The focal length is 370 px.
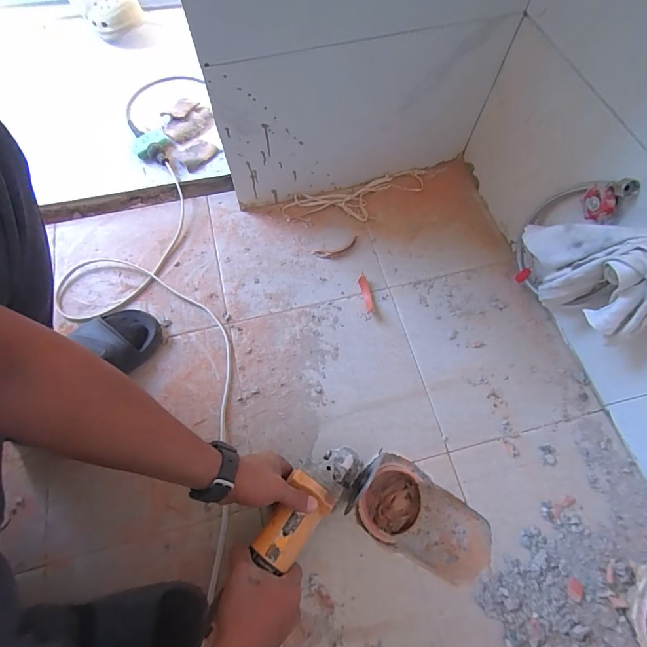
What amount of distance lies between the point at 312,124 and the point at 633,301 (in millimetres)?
544

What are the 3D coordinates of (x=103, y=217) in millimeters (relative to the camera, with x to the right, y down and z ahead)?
(-464, -225, 772)

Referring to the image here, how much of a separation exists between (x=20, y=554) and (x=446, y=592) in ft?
1.976

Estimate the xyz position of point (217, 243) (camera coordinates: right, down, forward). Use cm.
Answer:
(-21.4, -16.1, 74.1)

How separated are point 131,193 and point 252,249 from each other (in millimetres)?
300

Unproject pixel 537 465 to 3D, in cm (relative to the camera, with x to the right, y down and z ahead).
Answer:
(33.8, 22.4, 57.6)

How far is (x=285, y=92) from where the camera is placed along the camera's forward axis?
56.4cm

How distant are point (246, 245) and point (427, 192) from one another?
41.2cm

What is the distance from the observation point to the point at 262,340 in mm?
648

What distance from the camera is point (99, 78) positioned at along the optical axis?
1.179 metres

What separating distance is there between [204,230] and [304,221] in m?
0.207

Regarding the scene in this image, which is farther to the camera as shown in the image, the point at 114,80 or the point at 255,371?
the point at 114,80

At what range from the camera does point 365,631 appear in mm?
491

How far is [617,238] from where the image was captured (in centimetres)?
46.3

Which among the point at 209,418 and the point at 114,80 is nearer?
the point at 209,418

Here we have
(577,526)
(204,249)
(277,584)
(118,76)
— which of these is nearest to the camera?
(277,584)

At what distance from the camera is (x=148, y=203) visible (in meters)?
0.789

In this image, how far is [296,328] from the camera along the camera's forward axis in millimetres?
660

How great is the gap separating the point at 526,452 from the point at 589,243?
12.93 inches

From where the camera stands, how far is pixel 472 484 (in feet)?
1.847

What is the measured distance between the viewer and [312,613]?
49.6 centimetres

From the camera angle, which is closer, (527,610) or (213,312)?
(527,610)

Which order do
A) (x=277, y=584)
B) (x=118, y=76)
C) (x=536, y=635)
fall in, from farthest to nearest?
(x=118, y=76)
(x=536, y=635)
(x=277, y=584)
